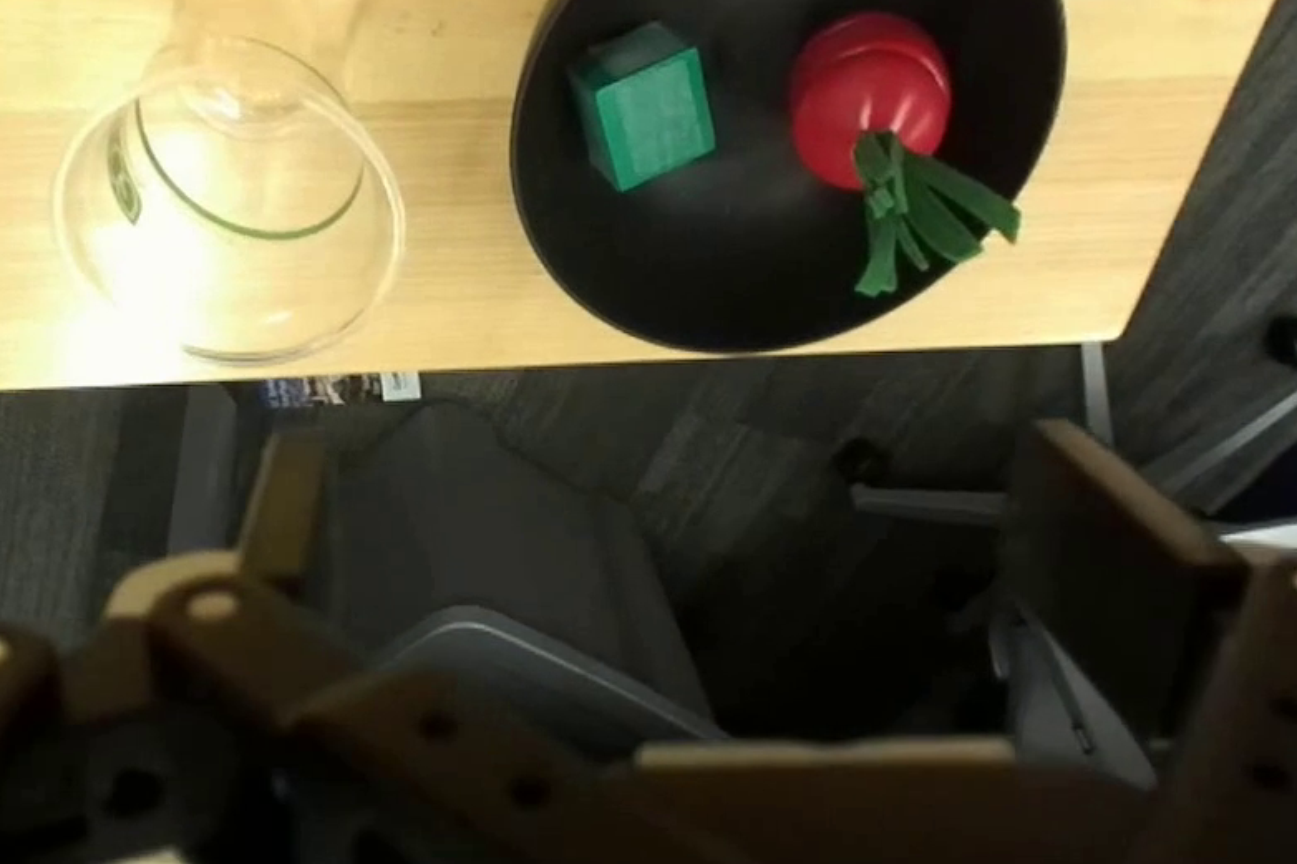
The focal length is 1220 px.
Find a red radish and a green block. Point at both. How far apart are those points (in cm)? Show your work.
Red radish: pixel (871, 68), depth ~ 38.7 cm
Green block: pixel (636, 73), depth ~ 39.4 cm
Offset in the image plane ~ 7.4 cm
Depth offset = 39.4 - 38.7 = 0.7 cm
Straight-line distance = sqrt(offset in the image plane**2 + depth offset**2) = sqrt(7.4**2 + 0.7**2) = 7.4 cm
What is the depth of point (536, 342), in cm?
50.9
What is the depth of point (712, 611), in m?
2.080
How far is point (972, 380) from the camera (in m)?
1.773
